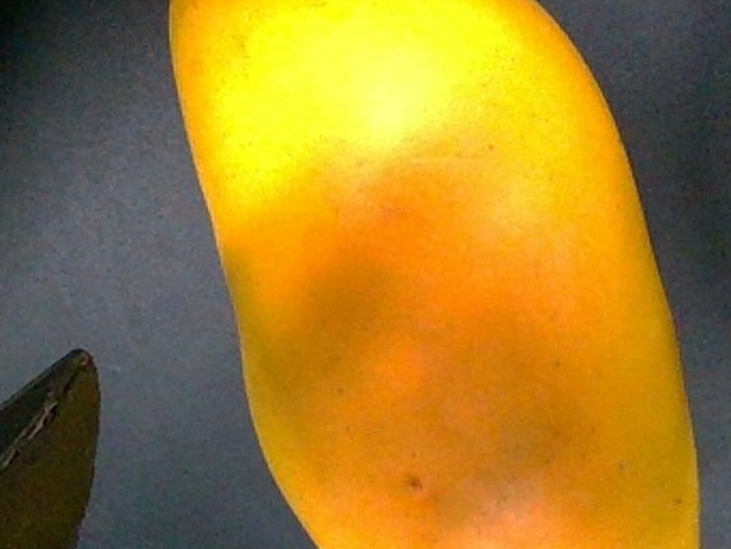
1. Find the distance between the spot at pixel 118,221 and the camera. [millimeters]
168 millimeters
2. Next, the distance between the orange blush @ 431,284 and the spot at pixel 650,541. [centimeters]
5 centimeters
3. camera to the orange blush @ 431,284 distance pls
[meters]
0.10 meters
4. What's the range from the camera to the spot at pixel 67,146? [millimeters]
165 millimeters
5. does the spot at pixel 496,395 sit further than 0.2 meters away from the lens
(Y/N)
N
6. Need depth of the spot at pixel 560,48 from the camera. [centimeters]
11 centimeters
